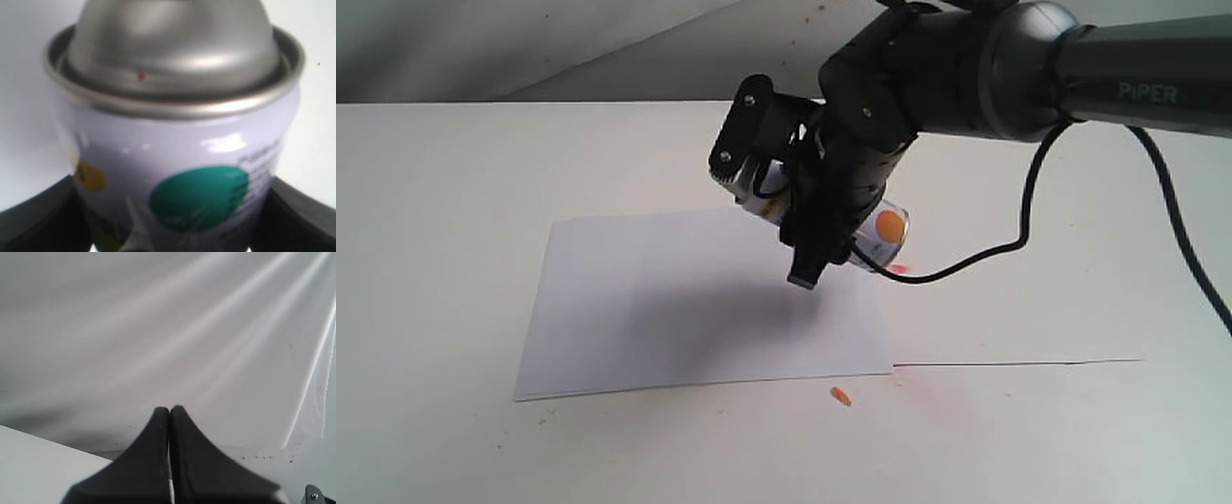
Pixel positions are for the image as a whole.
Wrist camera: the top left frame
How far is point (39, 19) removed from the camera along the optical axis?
6.71 inches

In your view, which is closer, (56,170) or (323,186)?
(56,170)

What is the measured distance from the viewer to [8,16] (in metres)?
0.16

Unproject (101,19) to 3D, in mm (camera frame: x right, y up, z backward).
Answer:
(-46, 67, -181)

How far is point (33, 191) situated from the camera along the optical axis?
17.4 cm

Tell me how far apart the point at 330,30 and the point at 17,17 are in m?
0.30

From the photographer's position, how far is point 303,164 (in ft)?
0.91

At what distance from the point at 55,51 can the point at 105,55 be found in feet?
0.11

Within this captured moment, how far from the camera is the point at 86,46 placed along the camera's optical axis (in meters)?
0.18

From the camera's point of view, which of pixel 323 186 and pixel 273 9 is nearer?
pixel 273 9

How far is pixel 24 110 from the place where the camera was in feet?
0.56

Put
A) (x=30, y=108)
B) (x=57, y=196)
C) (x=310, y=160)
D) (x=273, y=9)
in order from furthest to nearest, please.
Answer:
(x=310, y=160) → (x=273, y=9) → (x=30, y=108) → (x=57, y=196)

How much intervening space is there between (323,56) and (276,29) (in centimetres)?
7.3

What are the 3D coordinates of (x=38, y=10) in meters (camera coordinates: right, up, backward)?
(-0.083, 0.069, -0.170)

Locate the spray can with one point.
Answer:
(179,157)

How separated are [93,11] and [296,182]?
0.831 feet

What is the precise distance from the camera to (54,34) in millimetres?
174

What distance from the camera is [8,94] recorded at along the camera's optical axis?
16.5 cm
